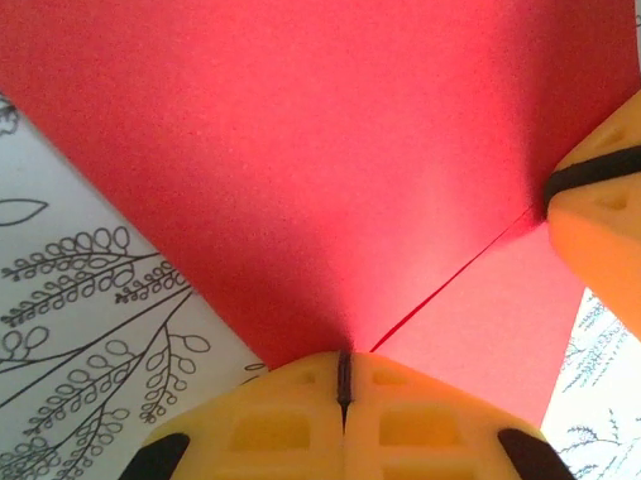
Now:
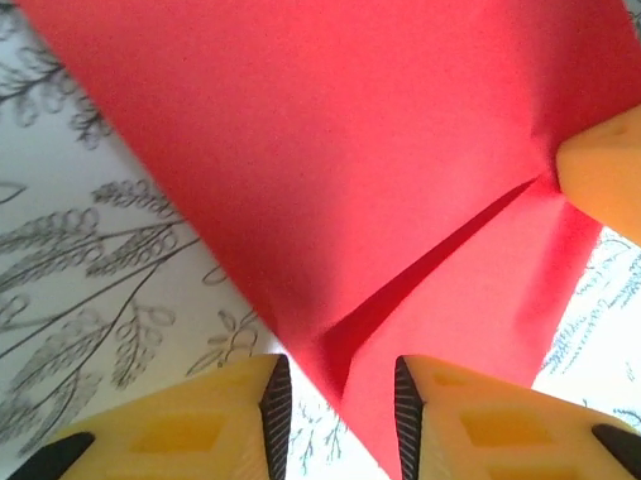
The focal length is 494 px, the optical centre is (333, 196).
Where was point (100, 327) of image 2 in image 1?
[130, 358]
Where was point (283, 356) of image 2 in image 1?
moved
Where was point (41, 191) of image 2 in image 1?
[67, 206]
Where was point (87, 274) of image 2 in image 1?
[117, 300]
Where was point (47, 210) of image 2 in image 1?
[74, 228]
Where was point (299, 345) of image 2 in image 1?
hidden
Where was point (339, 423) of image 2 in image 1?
hidden
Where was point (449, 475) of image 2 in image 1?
on the gripper
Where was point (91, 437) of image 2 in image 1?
on the gripper
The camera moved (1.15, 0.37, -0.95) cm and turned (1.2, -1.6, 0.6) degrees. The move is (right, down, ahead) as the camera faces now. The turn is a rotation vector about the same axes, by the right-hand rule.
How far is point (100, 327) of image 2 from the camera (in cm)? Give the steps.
Match in image 1: (130, 358)
Lens distortion: small
Corrected for the turn = (130, 358) rotated by (-1.2, 1.6, -0.6) degrees = (146, 370)
Disparity in x = 146 - 100 = 46 px
Pixels from centre = 146 - 333 = -187 px
Depth = (focal length * move right - pixels from centre * move ahead) / disparity = (494 * 1.15 - (-187) * (-0.95)) / 46 = (568.1 - 177.65) / 46 = 390.45 / 46 = 8.5 cm
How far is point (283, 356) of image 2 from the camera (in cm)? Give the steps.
Match in image 1: it moved, so can't triangulate
Estimated depth ~ 8.8 cm
